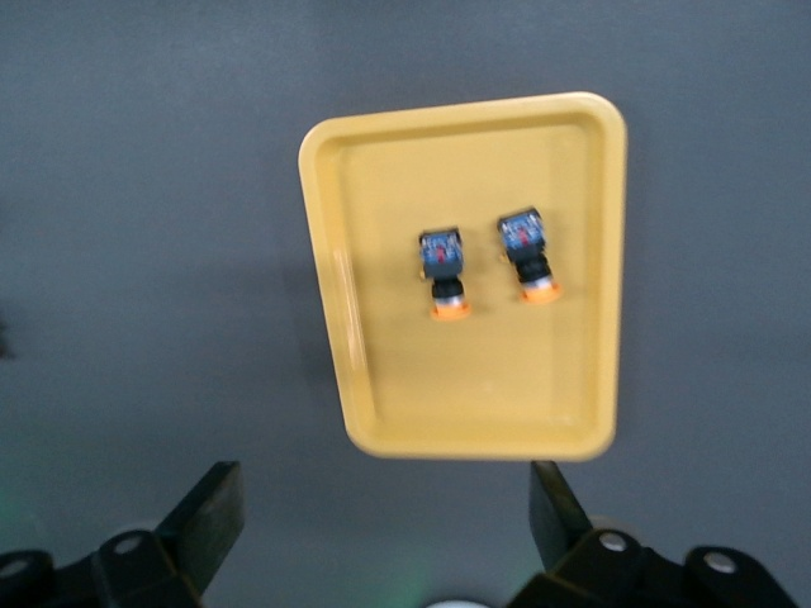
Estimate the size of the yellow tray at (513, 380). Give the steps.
Physical span ≈ 33.5 cm
Edge pixels: (462, 105), (462, 457)
Apparent span = 457 - 105 = 352 px
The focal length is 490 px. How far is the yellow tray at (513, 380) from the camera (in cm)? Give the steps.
Distance = focal length · physical span / apparent span = 490 · 33.5 / 352 = 46.6 cm
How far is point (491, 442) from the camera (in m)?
0.50
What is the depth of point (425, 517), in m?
0.58
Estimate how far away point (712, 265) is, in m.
0.42
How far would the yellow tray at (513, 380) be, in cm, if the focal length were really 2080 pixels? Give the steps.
Distance = focal length · physical span / apparent span = 2080 · 33.5 / 352 = 198.0 cm
